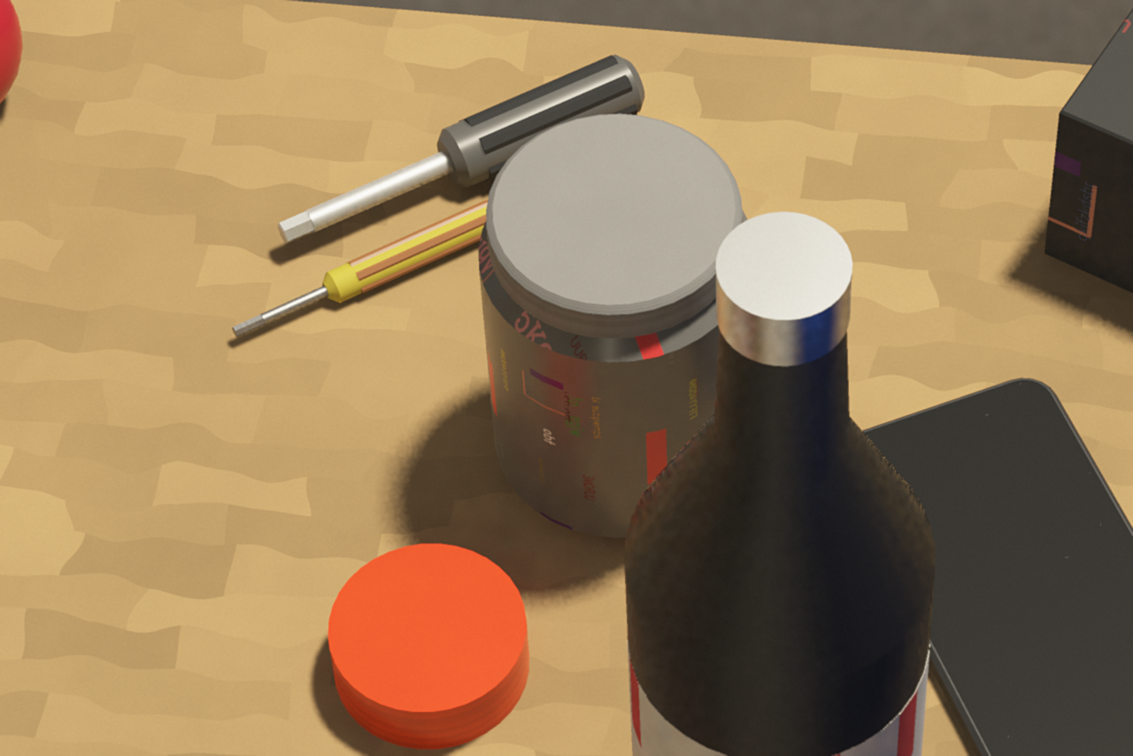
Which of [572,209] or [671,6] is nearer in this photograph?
[572,209]

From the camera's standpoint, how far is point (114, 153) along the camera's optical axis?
125.9cm

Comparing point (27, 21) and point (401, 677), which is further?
point (27, 21)

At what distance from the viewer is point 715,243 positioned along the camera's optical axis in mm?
1082

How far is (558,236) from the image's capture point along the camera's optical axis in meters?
1.08

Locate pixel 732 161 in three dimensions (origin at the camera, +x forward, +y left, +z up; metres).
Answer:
(1.248, -0.054, 0.071)

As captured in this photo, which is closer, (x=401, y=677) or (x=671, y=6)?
(x=401, y=677)

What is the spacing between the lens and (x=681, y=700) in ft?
3.07

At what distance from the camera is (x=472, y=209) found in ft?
4.02

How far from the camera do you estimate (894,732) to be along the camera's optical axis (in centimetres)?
95.3

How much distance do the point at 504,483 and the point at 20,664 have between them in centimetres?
15.7

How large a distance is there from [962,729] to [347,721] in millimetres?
181

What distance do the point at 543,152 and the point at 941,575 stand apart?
0.17 m

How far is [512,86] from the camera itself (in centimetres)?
127.0

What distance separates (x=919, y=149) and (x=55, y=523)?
0.31 meters

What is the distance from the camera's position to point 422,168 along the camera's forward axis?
1.23m

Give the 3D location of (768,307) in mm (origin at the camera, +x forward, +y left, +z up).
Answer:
(835, -44, 15)
